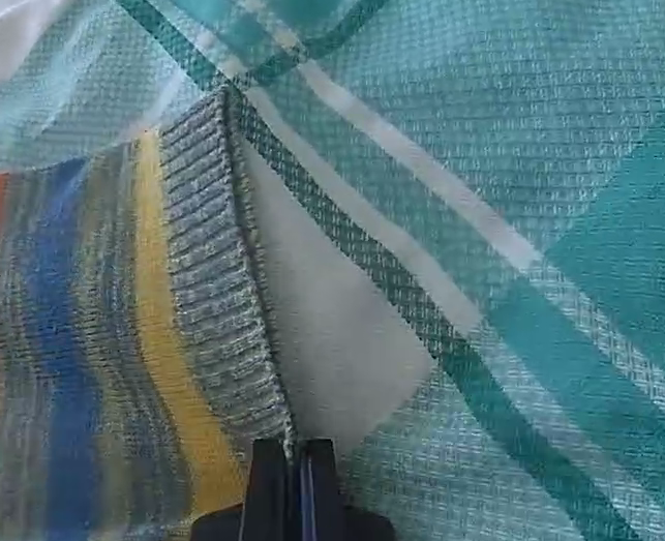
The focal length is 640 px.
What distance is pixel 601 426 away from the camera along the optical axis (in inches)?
3.56

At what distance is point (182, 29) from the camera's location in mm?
163

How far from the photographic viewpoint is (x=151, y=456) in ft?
0.375

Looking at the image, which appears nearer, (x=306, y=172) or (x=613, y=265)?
(x=613, y=265)

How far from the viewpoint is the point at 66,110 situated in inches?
6.46

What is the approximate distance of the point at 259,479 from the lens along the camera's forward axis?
9.8cm

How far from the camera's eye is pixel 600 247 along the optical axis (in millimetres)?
103

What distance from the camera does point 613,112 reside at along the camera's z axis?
112mm

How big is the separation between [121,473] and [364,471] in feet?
0.155

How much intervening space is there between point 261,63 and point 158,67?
0.032 metres

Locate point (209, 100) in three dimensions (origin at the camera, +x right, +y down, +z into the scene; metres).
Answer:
(-0.029, -0.041, 0.146)

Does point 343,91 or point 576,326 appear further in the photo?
point 343,91

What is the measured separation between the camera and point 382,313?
0.113 m

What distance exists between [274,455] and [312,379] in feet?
0.052

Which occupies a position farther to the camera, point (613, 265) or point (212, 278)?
point (212, 278)

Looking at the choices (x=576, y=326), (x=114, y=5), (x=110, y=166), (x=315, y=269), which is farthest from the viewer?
(x=114, y=5)

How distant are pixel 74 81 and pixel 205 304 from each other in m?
0.093

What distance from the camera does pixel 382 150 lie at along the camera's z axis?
0.417 ft

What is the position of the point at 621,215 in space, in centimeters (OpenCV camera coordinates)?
(5.1, -1.0, 10.3)

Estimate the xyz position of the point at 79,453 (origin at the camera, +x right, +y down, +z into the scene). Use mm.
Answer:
(-50, 37, 117)

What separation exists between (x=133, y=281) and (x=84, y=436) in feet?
0.111

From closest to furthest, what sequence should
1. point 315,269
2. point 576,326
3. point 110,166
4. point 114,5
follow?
point 576,326 < point 315,269 < point 110,166 < point 114,5

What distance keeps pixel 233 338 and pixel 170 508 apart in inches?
1.35
